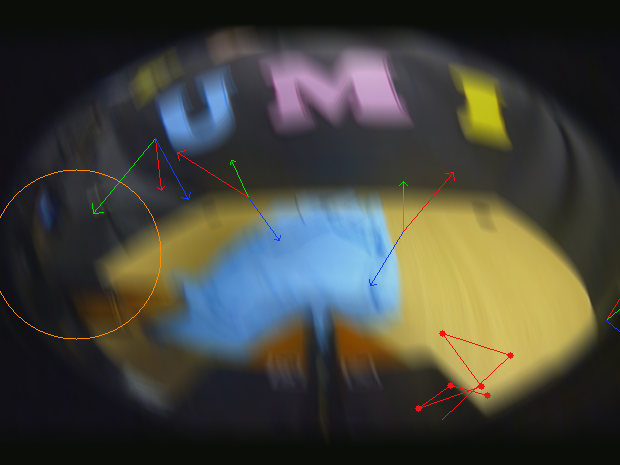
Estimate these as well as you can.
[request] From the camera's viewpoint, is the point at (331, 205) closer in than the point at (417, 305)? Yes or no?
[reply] no
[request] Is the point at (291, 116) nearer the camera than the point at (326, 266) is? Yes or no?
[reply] no
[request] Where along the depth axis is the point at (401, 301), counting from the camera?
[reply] 22.0 cm
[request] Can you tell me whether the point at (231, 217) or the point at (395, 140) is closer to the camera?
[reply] the point at (395, 140)
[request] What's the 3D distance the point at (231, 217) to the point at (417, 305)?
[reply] 59.4 cm
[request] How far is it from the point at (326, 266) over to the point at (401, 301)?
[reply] 13.3 cm
